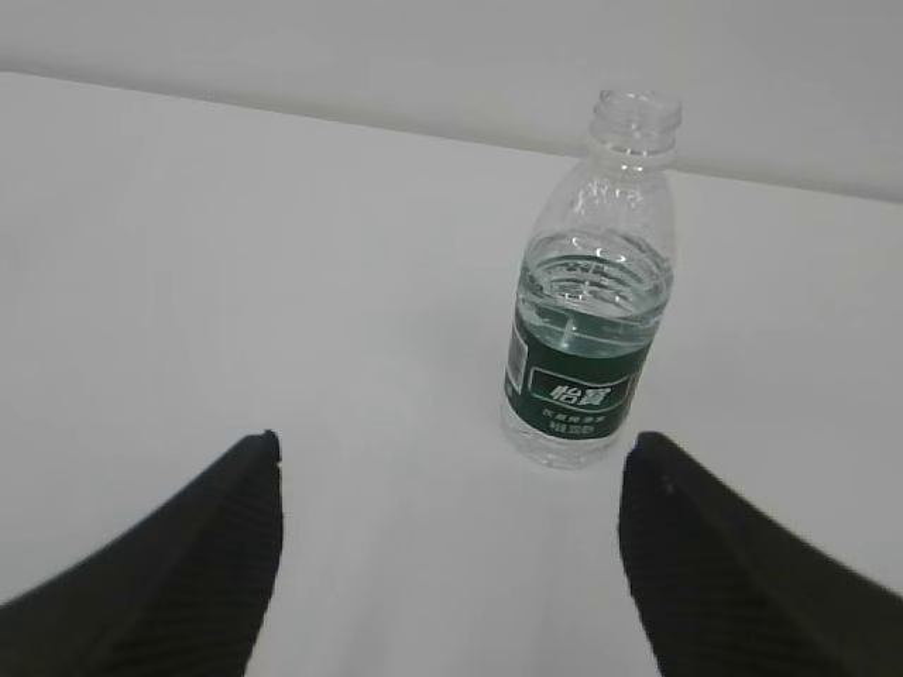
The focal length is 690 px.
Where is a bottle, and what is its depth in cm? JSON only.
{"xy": [590, 354], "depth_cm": 27.4}
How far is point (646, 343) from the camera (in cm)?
28.1
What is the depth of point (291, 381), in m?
0.36
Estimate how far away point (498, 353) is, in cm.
38.4
